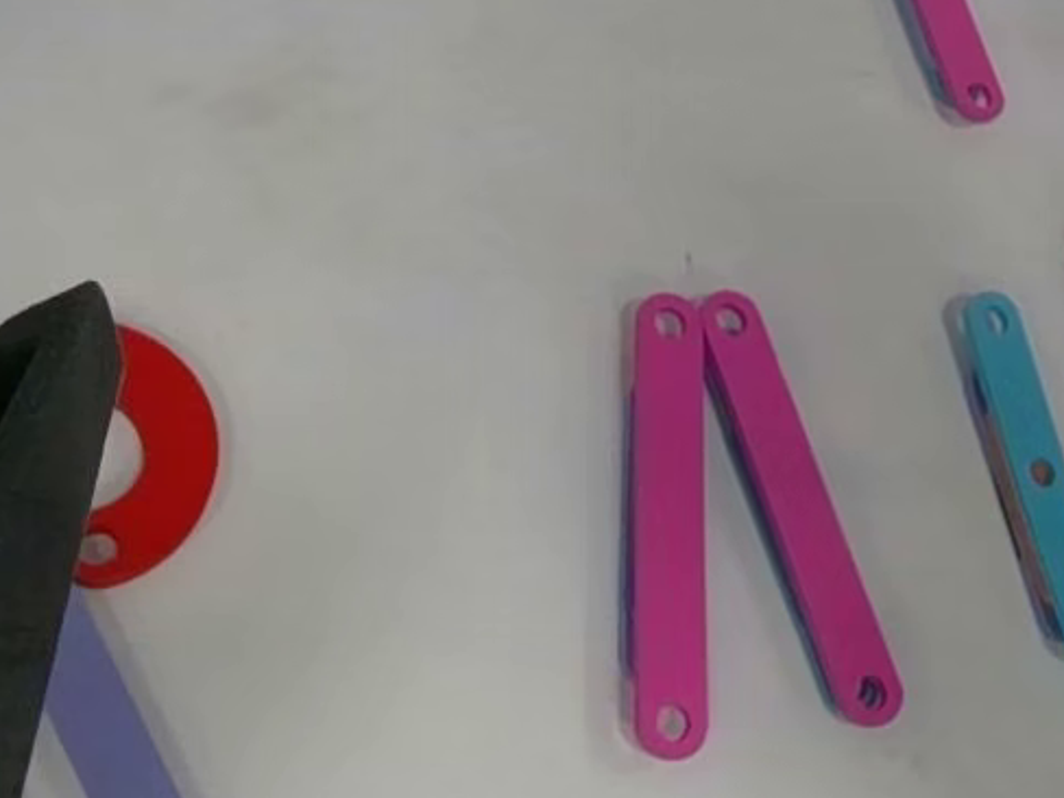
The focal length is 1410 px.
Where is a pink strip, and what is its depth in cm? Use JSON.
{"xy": [825, 589], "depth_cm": 38.9}
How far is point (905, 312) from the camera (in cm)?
44.2
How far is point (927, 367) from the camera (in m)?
0.44
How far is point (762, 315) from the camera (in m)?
0.42
